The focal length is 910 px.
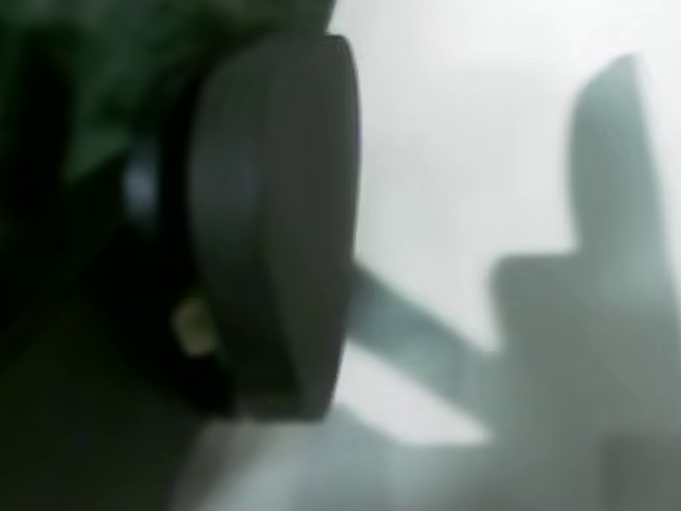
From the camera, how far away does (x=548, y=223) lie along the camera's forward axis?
5.31 inches

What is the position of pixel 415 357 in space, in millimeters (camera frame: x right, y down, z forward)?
(12, 15, 141)

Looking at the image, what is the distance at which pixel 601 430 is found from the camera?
0.143m

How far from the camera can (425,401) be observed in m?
0.143

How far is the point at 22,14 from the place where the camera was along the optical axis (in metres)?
0.126

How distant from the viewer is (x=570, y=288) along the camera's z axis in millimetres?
137

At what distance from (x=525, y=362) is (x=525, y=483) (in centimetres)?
2.0

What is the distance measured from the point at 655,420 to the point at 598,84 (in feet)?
0.180

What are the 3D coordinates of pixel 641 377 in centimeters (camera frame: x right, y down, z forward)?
(4.7, 2.0, 14.0)

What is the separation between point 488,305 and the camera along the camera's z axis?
0.138 m

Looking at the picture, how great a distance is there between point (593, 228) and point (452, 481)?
0.045 m

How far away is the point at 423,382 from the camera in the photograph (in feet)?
0.466

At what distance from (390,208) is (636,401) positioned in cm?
5.0

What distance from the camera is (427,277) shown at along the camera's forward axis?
13.8 cm

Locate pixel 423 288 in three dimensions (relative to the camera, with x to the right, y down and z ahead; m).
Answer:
(0.013, 0.005, 0.138)

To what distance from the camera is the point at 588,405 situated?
0.142 meters

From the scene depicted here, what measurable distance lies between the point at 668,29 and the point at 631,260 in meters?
0.036

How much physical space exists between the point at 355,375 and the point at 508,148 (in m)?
0.041
